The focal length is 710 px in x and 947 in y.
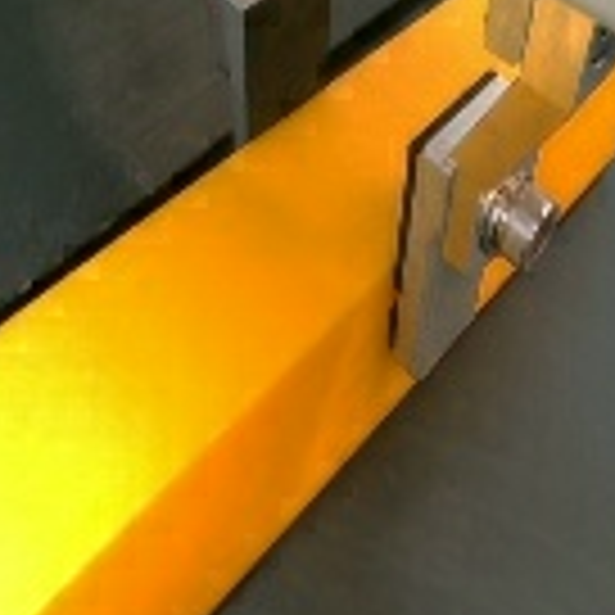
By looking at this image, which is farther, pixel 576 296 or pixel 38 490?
pixel 576 296

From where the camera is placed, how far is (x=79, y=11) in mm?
178

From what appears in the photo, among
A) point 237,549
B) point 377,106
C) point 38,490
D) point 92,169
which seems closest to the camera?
point 38,490

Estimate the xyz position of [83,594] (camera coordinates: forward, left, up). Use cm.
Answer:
(9.3, 3.0, -2.9)

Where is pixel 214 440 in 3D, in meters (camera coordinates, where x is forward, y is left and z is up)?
(0.103, 0.014, -0.015)

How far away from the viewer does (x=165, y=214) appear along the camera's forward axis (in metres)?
0.129

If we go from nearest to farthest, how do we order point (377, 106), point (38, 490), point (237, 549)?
point (38, 490) < point (237, 549) < point (377, 106)

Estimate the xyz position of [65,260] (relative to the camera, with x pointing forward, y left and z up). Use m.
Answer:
(0.173, 0.059, 0.008)

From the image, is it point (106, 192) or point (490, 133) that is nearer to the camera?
point (490, 133)

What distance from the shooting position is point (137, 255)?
4.81 inches

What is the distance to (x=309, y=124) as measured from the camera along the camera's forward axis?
0.479 feet

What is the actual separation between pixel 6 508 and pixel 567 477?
113mm

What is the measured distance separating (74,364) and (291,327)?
0.113 feet

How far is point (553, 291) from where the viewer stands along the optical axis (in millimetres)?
184

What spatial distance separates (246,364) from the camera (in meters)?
0.111

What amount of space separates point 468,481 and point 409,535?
1.7 centimetres

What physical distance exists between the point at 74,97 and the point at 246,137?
0.055 m

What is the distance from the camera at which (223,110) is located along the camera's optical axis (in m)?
0.201

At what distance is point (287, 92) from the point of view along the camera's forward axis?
147 mm

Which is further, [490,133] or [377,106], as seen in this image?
[377,106]

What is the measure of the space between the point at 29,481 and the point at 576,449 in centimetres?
11.5

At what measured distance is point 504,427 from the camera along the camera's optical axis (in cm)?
15.9

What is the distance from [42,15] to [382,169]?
0.090m
